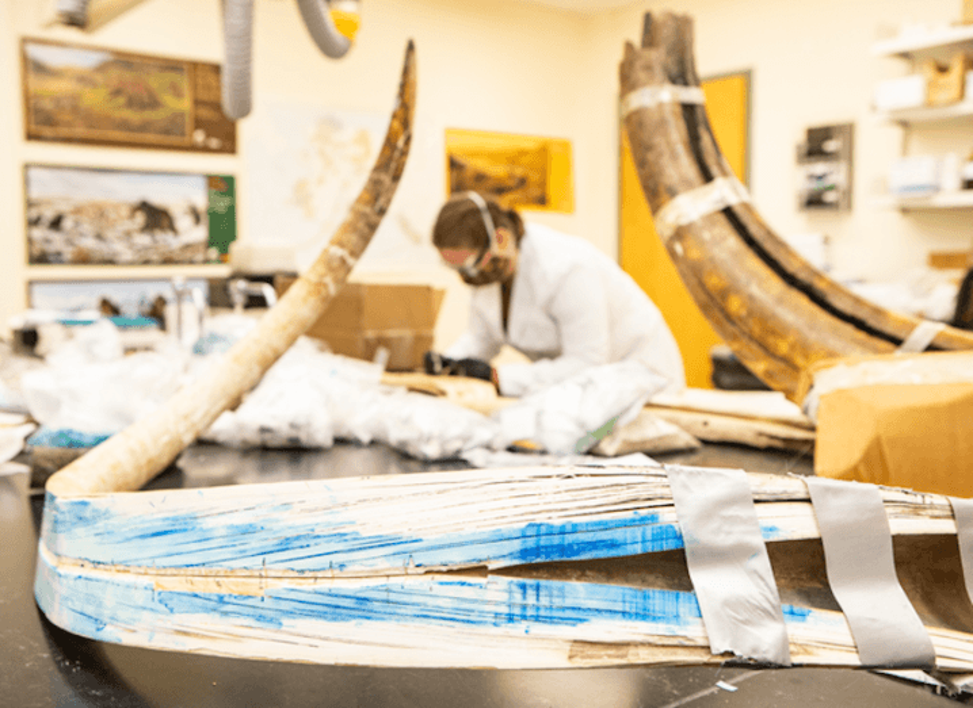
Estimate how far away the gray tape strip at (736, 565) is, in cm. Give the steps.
Endpoints: (704, 467), (753, 659)
Actual size ≈ 12.6 cm
Size in the image = √((753 − 704)² + (659 − 467)²) = 198 px
Focal length ≈ 810 px
Depth = focal length × actual size / size in the image = 810 × 12.6 / 198 = 51.5 cm
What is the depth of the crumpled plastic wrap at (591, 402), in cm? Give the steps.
Endpoints: (496, 445), (656, 374)
Actual size ≈ 26.8 cm
Size in the image = √((656 − 496)² + (445 − 374)²) = 175 px
Depth = focal length × actual size / size in the image = 810 × 26.8 / 175 = 124.0 cm
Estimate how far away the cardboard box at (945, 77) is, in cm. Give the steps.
Endpoints: (958, 53), (958, 102)
Actual size ≈ 24.6 cm
Size in the image = 102 − 53 = 49 px
Depth = focal length × actual size / size in the image = 810 × 24.6 / 49 = 406.7 cm
